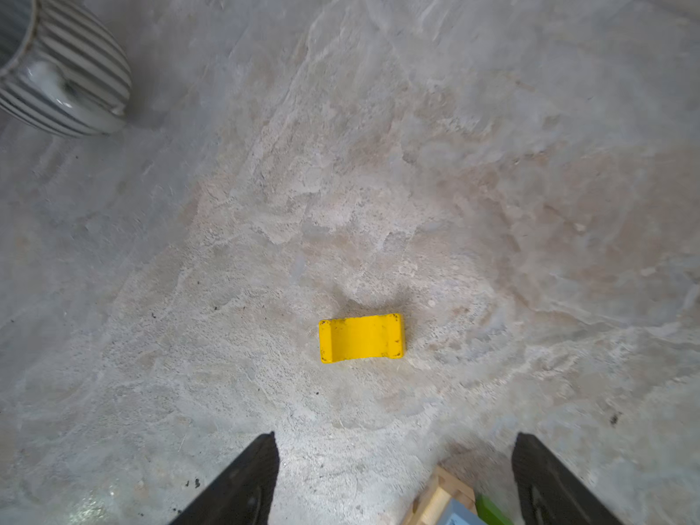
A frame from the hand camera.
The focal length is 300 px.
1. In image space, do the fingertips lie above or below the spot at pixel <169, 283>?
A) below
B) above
A
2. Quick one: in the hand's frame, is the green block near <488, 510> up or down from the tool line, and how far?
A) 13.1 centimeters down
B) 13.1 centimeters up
A
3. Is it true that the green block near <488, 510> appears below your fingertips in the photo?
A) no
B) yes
B
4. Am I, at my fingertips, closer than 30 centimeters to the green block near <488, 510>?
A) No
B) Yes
B
